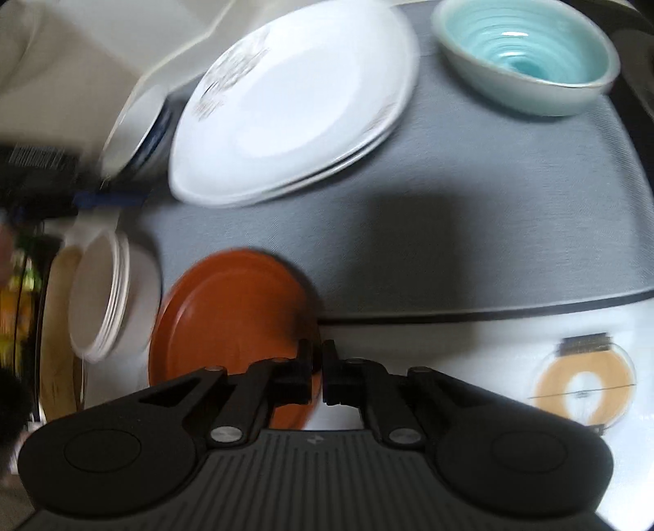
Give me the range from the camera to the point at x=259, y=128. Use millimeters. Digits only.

223

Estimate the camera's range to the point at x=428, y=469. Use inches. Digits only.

2

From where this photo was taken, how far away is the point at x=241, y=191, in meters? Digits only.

0.19

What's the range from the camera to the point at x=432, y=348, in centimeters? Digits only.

14

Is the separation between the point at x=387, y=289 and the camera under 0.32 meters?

Yep.

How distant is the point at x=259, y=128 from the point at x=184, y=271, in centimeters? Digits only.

13

